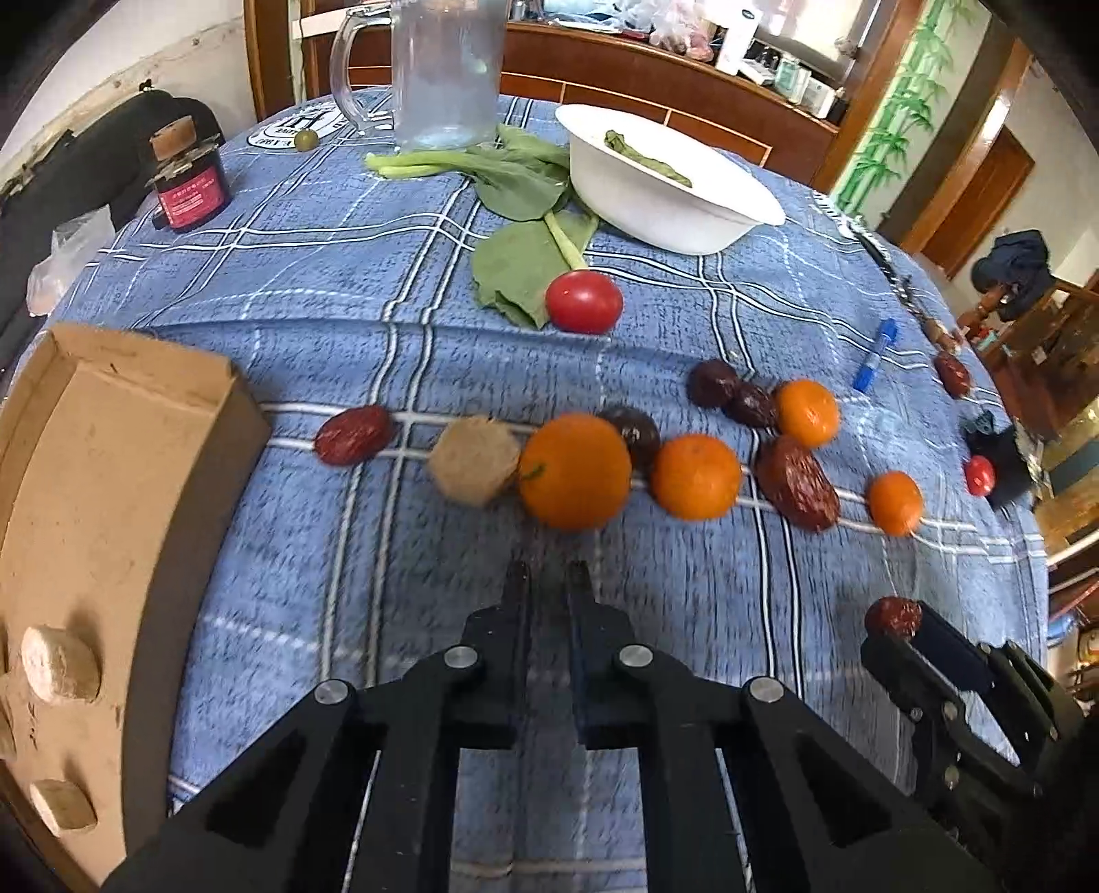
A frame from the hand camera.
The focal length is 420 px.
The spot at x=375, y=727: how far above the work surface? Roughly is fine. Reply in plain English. Measured up from the work surface, the spot at x=375, y=727 is at 6cm.
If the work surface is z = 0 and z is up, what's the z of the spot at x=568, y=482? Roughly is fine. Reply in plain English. The spot at x=568, y=482 is 3cm above the work surface.
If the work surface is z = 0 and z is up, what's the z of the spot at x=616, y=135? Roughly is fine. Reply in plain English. The spot at x=616, y=135 is 4cm above the work surface.
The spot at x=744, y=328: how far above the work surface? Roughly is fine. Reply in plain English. Relative to the work surface, the height of the spot at x=744, y=328 is 0cm.
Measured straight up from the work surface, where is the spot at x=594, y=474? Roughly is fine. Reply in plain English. Measured up from the work surface, the spot at x=594, y=474 is at 3cm.
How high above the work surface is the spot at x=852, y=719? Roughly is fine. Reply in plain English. The spot at x=852, y=719 is 0cm above the work surface.
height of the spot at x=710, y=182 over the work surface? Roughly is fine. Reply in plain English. Measured up from the work surface, the spot at x=710, y=182 is at 3cm.
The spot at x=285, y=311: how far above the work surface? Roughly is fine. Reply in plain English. The spot at x=285, y=311 is 2cm above the work surface.
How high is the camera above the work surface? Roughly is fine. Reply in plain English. The camera is 13cm above the work surface.
